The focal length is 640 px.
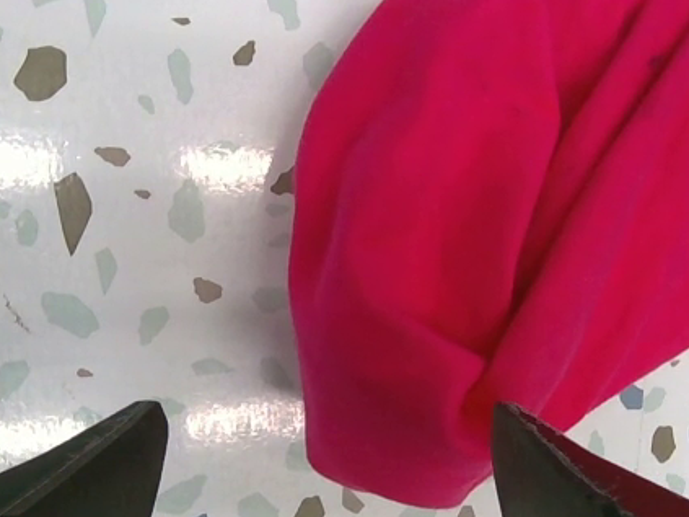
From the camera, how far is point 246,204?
0.773ft

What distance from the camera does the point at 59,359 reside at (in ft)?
0.729

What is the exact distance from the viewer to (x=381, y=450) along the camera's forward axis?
0.193m

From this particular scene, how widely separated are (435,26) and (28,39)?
0.432 ft

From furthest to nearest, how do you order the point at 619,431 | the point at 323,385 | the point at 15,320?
1. the point at 619,431
2. the point at 15,320
3. the point at 323,385

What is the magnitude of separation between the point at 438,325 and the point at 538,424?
80 mm

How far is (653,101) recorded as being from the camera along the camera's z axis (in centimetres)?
23.4

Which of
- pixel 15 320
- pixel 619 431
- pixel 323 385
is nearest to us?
pixel 323 385

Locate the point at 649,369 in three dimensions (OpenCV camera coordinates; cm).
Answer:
(12.9, 4.7, 26.2)

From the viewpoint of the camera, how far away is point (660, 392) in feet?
0.965

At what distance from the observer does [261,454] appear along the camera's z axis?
0.801 feet

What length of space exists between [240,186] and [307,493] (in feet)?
0.406

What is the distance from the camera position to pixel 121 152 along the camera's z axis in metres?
0.223

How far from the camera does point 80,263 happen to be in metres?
0.222

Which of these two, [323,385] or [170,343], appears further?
[170,343]

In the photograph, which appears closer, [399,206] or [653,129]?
[399,206]

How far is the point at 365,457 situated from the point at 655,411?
17.4 cm

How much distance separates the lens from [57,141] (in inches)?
8.56

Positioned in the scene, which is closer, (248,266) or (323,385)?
(323,385)

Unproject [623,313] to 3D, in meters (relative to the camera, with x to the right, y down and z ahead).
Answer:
(0.108, 0.022, 0.243)

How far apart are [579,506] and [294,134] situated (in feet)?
0.587

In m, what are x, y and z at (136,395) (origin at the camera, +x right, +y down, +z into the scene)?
(-0.076, 0.050, 0.230)
